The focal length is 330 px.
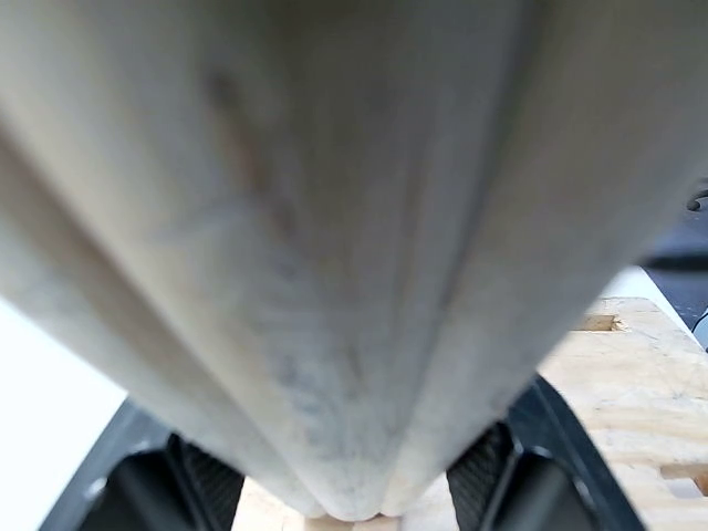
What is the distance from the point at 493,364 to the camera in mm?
48

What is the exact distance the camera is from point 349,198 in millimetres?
35

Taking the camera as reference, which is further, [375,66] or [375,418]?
[375,418]

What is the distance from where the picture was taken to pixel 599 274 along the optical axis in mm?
39

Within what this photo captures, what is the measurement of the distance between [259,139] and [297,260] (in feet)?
0.04

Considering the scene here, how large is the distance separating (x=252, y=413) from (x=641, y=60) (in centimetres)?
6.6

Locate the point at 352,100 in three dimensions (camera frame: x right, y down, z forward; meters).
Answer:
(0.000, -0.018, 0.033)

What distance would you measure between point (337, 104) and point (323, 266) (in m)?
0.02

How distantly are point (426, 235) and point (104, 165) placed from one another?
3.5 cm

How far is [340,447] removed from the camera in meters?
0.06

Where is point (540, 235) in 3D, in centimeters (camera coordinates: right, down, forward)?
(2.1, -0.5, 3.7)

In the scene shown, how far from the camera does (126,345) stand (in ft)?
0.14

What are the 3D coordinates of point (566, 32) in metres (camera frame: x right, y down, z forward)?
(0.020, -0.024, 0.031)

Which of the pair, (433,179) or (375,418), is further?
(375,418)

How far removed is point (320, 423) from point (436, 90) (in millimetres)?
50

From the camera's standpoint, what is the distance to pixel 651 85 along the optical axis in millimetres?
34

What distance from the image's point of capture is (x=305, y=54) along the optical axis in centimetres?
3.1

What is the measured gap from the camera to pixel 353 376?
4.7 centimetres

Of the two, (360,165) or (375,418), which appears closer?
(360,165)

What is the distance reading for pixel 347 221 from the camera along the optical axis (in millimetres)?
36
